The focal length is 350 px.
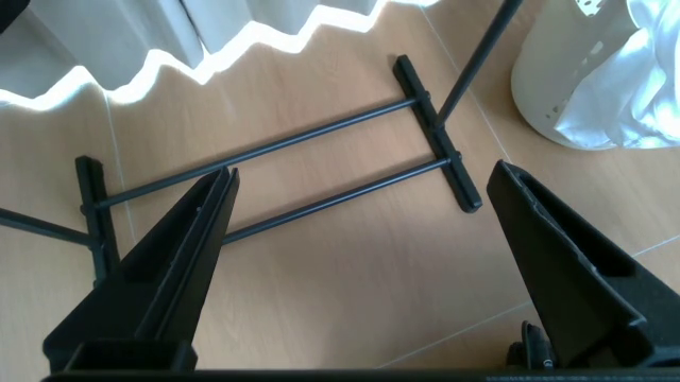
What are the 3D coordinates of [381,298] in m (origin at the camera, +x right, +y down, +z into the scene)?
(0.091, 0.219, 0.705)

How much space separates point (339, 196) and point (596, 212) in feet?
1.879

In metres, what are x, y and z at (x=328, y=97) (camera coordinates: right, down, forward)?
(-0.020, -0.228, 0.845)

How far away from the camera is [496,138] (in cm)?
81.7

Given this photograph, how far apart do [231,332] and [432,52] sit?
80.6 centimetres

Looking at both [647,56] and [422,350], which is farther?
[422,350]

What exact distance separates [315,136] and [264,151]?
122 mm

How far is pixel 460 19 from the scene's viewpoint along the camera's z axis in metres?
0.921

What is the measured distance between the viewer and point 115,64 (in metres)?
0.747

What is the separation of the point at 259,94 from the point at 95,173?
40.4 centimetres

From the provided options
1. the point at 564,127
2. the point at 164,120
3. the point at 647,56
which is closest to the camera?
the point at 647,56

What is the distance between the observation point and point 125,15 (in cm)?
68.8

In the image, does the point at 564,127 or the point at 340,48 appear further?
the point at 340,48

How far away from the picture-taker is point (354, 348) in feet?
2.218

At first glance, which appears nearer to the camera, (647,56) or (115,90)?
(647,56)

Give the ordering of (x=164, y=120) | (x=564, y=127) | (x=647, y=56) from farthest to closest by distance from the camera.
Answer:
(x=164, y=120)
(x=564, y=127)
(x=647, y=56)

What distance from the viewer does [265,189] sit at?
0.774 m

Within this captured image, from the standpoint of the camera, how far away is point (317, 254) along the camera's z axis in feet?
2.400

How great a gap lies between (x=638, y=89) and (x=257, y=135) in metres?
0.691

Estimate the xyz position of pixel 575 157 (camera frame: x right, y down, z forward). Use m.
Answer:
(0.556, -0.078, 0.806)

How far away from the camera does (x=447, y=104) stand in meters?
0.697

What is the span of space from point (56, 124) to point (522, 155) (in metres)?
1.092

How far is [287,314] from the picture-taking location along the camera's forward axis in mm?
695
